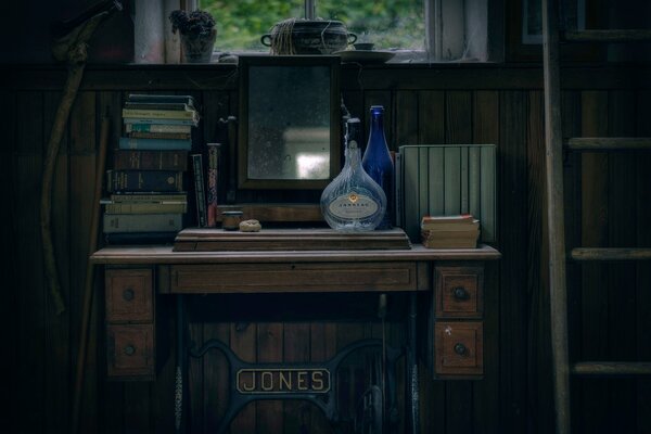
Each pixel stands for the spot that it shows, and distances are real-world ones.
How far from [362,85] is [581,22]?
2.60 feet

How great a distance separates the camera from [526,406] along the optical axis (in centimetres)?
290

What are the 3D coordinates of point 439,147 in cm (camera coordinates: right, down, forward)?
(37, -23, 263)

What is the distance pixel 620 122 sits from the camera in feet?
9.27

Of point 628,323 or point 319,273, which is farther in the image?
point 628,323

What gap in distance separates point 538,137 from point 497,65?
0.29 metres

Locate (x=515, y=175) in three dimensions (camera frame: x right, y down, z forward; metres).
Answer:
(0.67, -0.15, 2.86)

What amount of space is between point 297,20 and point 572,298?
1376mm

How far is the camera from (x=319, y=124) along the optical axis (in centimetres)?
277

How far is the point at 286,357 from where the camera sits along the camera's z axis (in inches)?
114

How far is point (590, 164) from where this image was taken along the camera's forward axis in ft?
9.36

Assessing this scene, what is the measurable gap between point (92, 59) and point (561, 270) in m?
1.71

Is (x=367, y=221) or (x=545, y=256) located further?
(x=545, y=256)

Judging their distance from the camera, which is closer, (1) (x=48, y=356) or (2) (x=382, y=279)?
(2) (x=382, y=279)

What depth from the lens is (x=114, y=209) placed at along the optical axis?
2.57m

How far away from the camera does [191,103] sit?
2.65 m

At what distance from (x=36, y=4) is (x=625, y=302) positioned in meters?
2.30

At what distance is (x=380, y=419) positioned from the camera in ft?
8.39

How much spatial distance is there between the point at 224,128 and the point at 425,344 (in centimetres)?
102

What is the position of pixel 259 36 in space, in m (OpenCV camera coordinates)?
(-0.25, -0.68, 3.04)

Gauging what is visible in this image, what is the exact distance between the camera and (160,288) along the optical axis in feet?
7.52
